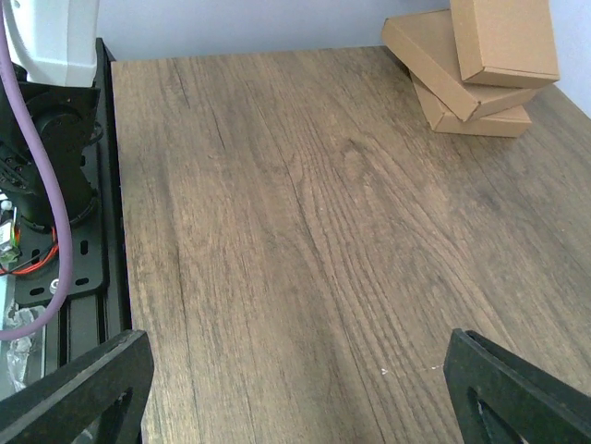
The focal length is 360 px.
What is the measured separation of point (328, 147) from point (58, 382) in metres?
0.42

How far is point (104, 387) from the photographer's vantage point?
73 millimetres

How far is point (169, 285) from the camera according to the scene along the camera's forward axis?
1.094 ft

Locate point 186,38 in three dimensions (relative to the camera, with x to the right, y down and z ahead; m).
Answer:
(-0.170, -0.292, 0.570)

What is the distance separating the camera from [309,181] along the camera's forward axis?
1.390 ft

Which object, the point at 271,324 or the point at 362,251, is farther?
the point at 362,251

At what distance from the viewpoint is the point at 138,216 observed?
369 mm

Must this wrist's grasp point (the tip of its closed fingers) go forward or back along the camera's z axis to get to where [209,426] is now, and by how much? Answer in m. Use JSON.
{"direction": "forward", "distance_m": 0.181}

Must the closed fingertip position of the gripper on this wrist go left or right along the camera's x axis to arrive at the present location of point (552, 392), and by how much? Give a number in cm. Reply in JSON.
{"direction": "right", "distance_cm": 4.2}

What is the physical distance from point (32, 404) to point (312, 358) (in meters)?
0.28

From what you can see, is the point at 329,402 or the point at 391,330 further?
the point at 391,330

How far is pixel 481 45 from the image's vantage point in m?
0.41

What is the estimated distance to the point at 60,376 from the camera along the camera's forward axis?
0.07 m

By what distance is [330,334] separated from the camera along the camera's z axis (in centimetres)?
32.8

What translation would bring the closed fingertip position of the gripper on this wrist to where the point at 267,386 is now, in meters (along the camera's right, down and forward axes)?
(-0.023, 0.101, 0.202)

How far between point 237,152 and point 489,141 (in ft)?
1.17

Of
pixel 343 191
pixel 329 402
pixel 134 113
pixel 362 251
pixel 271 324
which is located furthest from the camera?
pixel 134 113

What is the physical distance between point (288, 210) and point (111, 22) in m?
0.40

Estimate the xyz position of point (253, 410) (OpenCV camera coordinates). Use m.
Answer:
(-0.032, 0.150, 0.286)

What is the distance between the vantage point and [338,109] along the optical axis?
1.647ft

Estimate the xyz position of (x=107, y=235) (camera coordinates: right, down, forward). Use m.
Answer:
(-0.182, 0.013, 0.351)

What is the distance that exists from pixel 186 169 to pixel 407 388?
31.7 cm

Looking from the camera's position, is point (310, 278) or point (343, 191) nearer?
point (310, 278)

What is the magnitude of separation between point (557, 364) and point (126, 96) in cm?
56.9

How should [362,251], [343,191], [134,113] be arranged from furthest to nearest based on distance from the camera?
1. [134,113]
2. [343,191]
3. [362,251]

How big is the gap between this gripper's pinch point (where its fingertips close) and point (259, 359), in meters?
0.23

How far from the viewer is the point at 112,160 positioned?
1.331 ft
